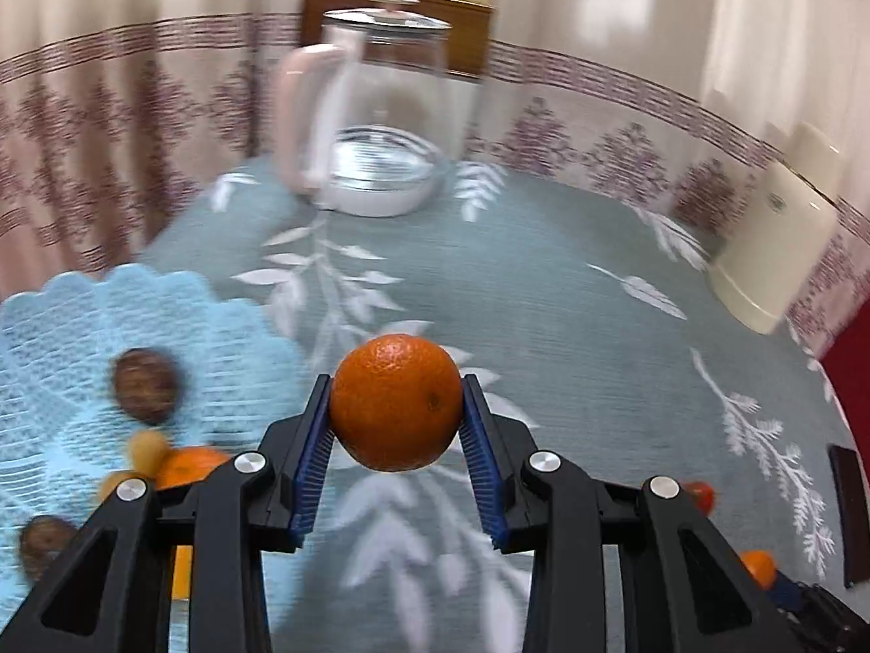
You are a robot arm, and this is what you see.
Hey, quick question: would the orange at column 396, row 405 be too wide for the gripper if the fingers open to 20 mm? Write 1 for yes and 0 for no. 1
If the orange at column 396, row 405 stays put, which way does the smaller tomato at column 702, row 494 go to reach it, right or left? left
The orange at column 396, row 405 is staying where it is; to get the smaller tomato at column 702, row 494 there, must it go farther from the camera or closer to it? closer
